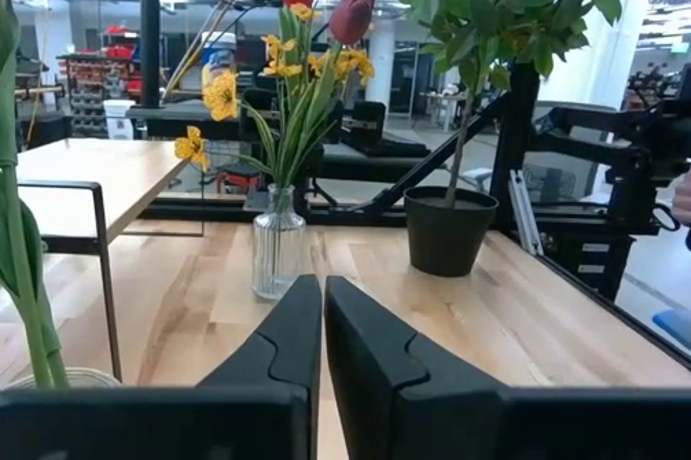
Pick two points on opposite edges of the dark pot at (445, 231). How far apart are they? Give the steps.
Real size ≈ 10.9 cm
Opposite edges: (407, 227), (484, 237)
Size in the image = √((484 - 407)² + (237 - 227)²) = 78 px
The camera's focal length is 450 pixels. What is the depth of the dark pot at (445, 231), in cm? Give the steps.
Distance = focal length × real size / size in the image = 450 × 10.9 / 78 = 62.9 cm
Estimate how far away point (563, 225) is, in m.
0.780
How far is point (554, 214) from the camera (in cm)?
80.1
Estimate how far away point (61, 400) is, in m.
0.035
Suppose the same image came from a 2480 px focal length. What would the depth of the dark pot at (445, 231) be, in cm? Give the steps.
Distance = focal length × real size / size in the image = 2480 × 10.9 / 78 = 346.6 cm
